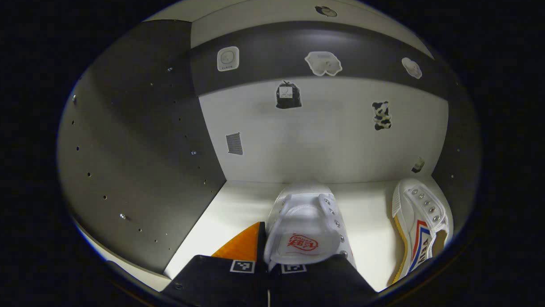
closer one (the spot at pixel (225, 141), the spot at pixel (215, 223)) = spot at pixel (215, 223)
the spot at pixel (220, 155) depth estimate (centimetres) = 26.7
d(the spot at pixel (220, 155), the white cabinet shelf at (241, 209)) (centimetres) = 12.3
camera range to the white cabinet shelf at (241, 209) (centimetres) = 22.6
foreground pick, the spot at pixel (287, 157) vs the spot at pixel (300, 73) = spot at pixel (300, 73)
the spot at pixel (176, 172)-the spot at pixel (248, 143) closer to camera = spot at pixel (176, 172)
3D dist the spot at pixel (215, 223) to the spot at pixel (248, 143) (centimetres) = 16.6
